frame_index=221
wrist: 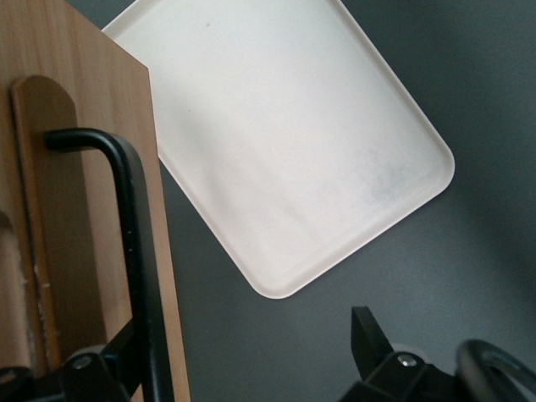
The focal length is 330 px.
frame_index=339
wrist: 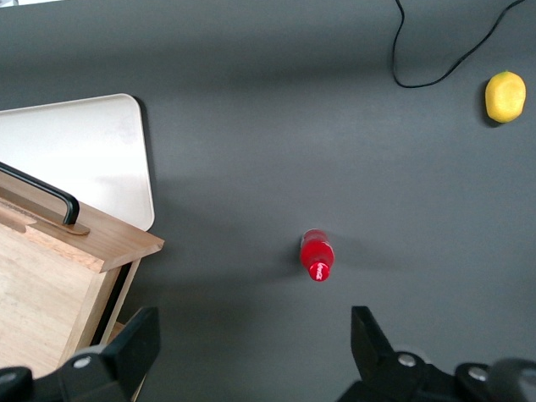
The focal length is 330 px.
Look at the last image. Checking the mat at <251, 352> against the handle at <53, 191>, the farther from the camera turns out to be the mat.
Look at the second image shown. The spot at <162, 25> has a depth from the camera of 60.2 centimetres.
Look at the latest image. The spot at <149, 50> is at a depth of 60.8 centimetres.
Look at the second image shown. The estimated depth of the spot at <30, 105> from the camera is 64.1 centimetres.
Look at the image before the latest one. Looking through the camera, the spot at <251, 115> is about 37.7 centimetres away.
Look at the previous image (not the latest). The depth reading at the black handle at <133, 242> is 11.7 centimetres.
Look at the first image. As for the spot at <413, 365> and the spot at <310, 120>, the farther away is the spot at <310, 120>.
